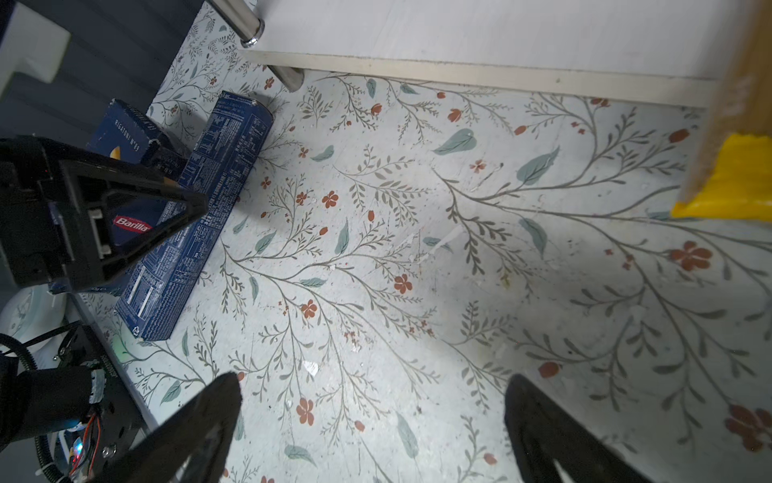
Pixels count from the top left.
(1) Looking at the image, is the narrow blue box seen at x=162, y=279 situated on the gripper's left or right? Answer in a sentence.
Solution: Horizontally, the narrow blue box seen at x=162, y=279 is offset from the gripper to the left.
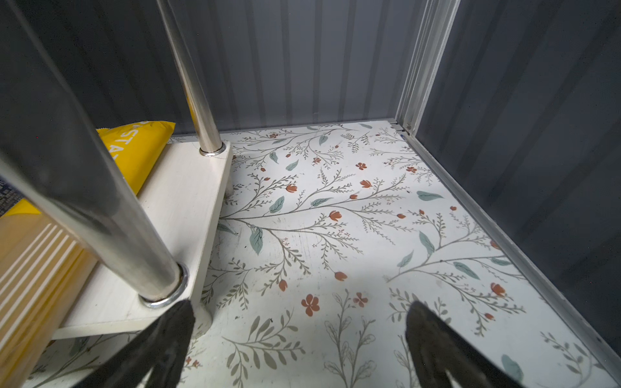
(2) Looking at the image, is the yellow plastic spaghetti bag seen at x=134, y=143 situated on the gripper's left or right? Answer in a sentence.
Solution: Horizontally, the yellow plastic spaghetti bag seen at x=134, y=143 is offset from the gripper to the left.
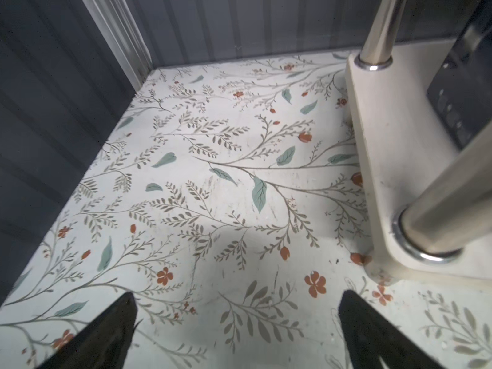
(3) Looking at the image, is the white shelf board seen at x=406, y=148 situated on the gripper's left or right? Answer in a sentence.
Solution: Horizontally, the white shelf board seen at x=406, y=148 is offset from the gripper to the right.
